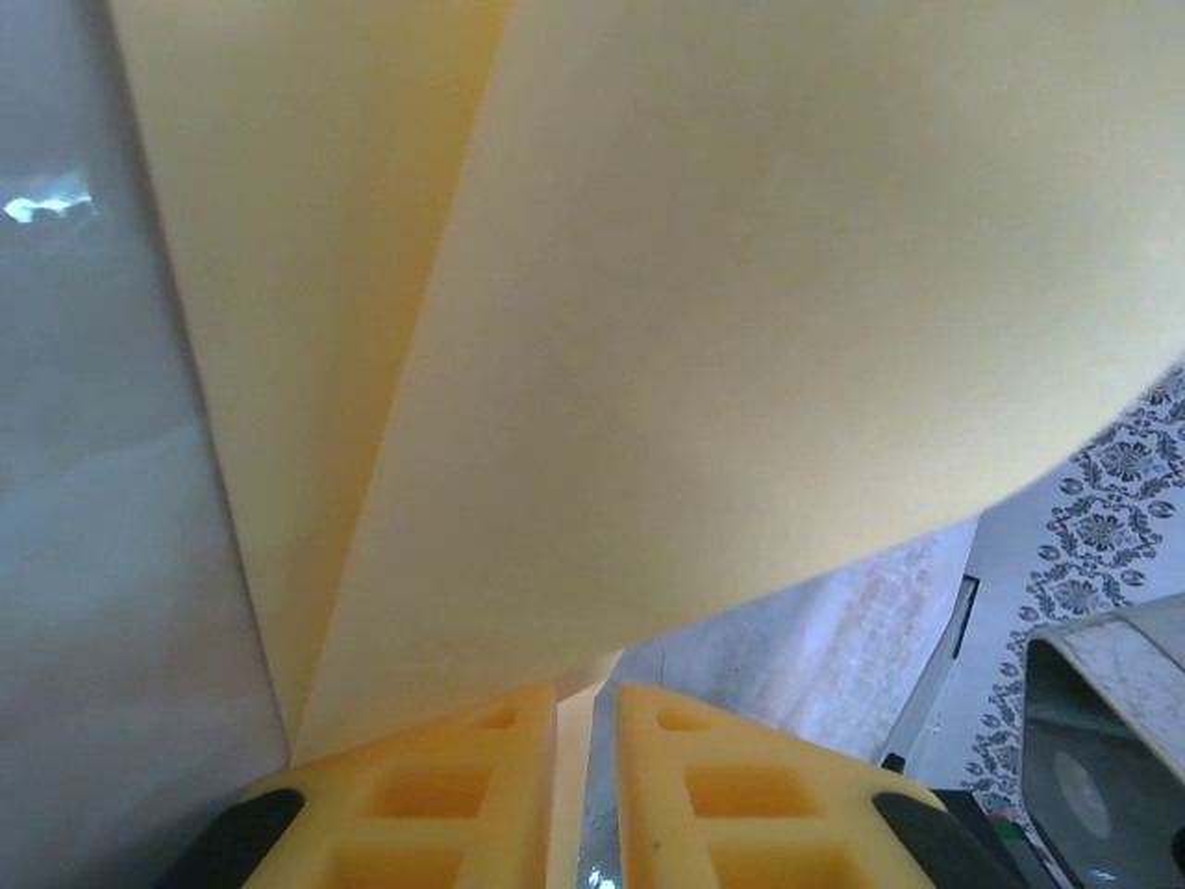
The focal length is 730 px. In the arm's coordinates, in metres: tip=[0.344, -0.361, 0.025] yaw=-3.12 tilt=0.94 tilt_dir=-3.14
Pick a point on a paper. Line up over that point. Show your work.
Paper: pixel (741, 336)
Where the gripper would land: (585, 716)
Gap right in the picture ≈ 0.010 m
Gap up in the picture ≈ 0.050 m
Picture right, in the arm's axes = (cos(yaw), sin(yaw)) = (cos(-3.12), sin(-3.12)) = (-1.000, -0.022)
Picture up, in the arm's axes = (-sin(yaw), cos(yaw)) = (0.022, -1.000)
Move = gap right × picture right + gap up × picture up = 0.010 × (-1.000, -0.022) + 0.050 × (0.022, -1.000) = (-0.009, -0.050) m
Goal = tip + move = (0.344, -0.361) + (-0.009, -0.050) = (0.335, -0.411) m
Distance to move = √((-0.009)² + (-0.050)²) = 0.051 m
Lined up before the move (within 0.02 m)? 0.051 ≥ 0.02, so no
